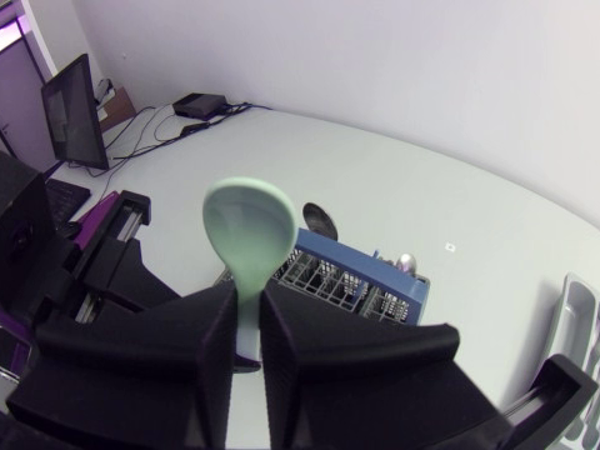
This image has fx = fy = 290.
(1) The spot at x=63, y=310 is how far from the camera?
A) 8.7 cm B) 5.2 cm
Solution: A
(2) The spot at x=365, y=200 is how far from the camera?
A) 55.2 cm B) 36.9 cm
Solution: A
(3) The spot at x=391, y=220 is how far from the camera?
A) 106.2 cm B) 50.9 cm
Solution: B
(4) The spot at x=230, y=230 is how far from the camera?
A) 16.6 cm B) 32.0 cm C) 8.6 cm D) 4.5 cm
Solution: C
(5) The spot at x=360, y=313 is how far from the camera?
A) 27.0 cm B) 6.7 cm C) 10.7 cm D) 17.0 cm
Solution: A
